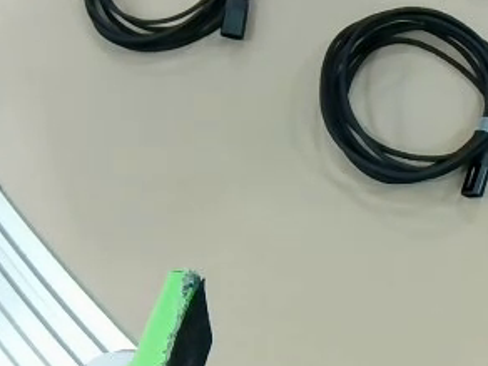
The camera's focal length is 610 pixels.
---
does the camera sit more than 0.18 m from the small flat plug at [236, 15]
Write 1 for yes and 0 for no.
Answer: 1
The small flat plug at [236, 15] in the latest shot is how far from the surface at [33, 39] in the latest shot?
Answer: about 0.189 m
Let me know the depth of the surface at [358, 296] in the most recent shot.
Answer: about 0.396 m
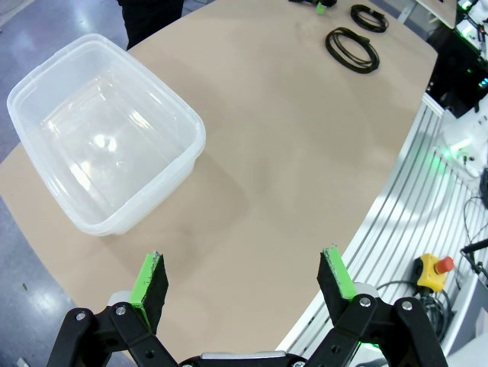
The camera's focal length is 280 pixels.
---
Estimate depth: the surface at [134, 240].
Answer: about 0.397 m
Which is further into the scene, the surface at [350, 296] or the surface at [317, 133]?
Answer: the surface at [317, 133]
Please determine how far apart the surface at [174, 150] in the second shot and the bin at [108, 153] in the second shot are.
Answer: about 0.119 m
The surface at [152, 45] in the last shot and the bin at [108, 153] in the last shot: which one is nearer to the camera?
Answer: the bin at [108, 153] in the last shot
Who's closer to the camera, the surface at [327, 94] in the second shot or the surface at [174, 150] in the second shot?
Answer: the surface at [174, 150] in the second shot
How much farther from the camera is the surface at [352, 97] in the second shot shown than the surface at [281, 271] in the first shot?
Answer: 0.151 m
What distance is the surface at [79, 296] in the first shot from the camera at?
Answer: about 0.592 m
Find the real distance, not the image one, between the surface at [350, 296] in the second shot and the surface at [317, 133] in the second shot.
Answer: about 0.448 m
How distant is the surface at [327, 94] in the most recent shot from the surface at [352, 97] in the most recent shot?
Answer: about 0.065 m
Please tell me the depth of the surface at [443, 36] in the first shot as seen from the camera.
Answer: about 0.412 m
